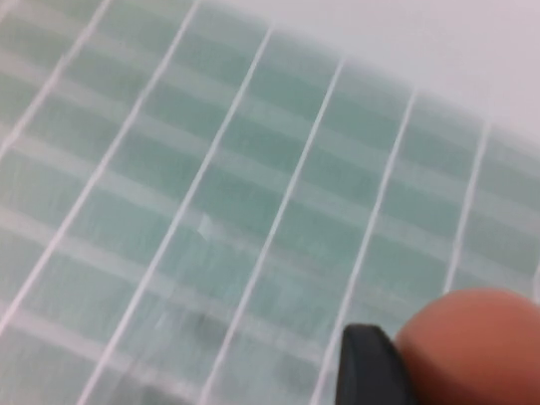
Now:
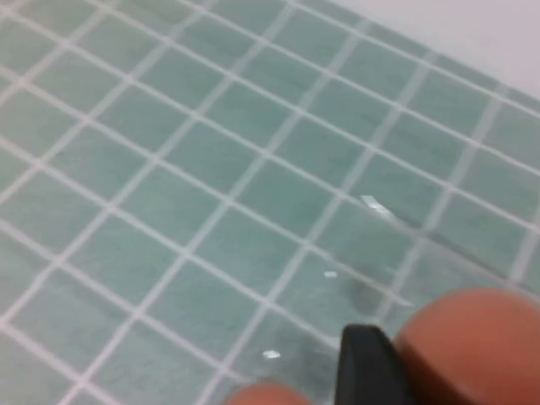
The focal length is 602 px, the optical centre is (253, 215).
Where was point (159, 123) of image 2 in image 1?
out of view
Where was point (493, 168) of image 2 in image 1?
[335, 165]
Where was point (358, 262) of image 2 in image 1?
[210, 288]
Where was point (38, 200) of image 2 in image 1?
out of view
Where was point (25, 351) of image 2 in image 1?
out of view
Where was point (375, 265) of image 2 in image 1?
[227, 288]
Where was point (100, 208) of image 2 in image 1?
out of view
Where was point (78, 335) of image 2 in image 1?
out of view
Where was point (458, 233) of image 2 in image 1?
[307, 240]
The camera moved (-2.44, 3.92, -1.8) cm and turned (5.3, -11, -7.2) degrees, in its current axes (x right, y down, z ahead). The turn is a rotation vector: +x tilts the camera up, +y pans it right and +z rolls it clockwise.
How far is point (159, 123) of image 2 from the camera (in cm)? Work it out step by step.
In image 1: out of view, so can't triangulate
Depth by eye ≈ 34.4 cm
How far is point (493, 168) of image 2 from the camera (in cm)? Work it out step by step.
In image 1: (335, 165)
Lens distortion: small
Without the rotation = (335, 165) rotated by (-5.3, 11, 7.2) degrees = (459, 238)
Shift in y = 238 - 168 = 70 px
Pixels from centre = 238 - 215 = 23 px
Depth = (focal length · move down - pixels from centre · move ahead) / shift = (602 · 3.92 - 23 · (-1.8)) / 70 = (2359.84 - (-41.4)) / 70 = 2401.24 / 70 = 34.3 cm
